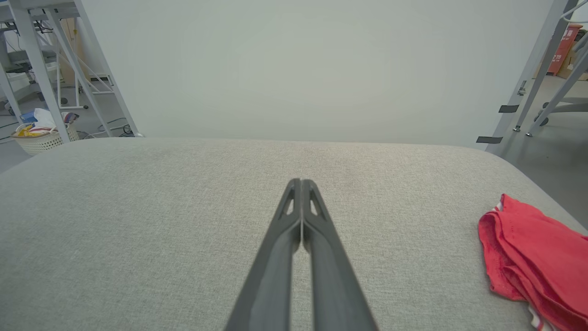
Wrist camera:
Compared with the spot at [411, 15], is the spot at [480, 297] closer to the camera?
Yep.

Compared with the spot at [286, 87], is the spot at [453, 183] closer to the camera?
Yep.

Compared with the spot at [498, 255], is the spot at [471, 82] closer to the camera?
Nope.

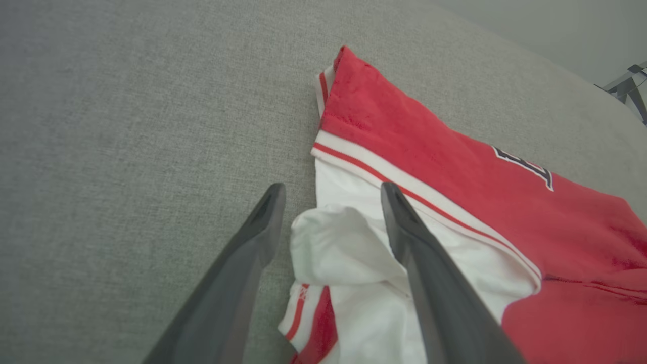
Compared with the spot at [231, 101], is the spot at [351, 302] closer to the camera?
Yep.

Compared with the spot at [422, 181], is the spot at [504, 134] closer to the camera?
Nope.

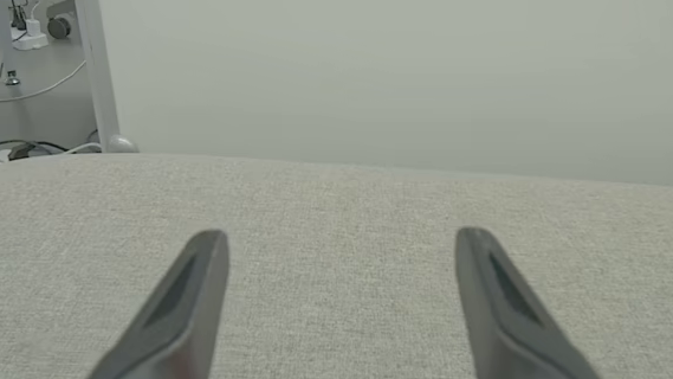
Compared with the spot at [136, 63], is the spot at [661, 293] closer to the camera?
Yep.

Compared with the spot at [70, 107], is the spot at [163, 307] closer to the camera?
Yep.

